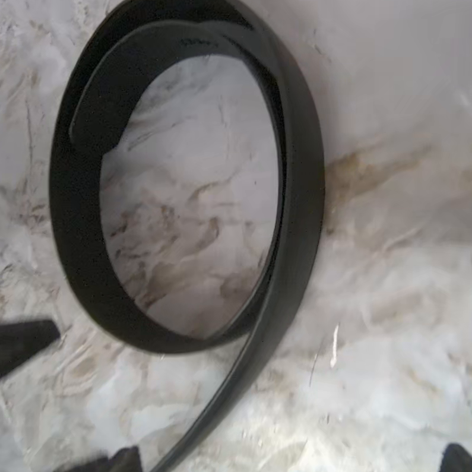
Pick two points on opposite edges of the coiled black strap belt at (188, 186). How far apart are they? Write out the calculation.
True size ≈ 19.5 cm
Opposite edges: (117, 7), (261, 369)
Apparent size = √((261 − 117)² + (369 − 7)²) = 390 px
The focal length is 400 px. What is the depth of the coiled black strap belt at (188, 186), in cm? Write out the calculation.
Depth = focal length × true size ÷ apparent size = 400 × 19.5 ÷ 390 = 20.0 cm
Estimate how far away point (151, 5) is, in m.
0.21
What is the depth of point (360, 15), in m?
0.19
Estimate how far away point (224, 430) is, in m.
0.22
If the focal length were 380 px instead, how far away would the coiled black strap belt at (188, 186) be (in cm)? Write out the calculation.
Depth = focal length × true size ÷ apparent size = 380 × 19.5 ÷ 390 = 19.0 cm
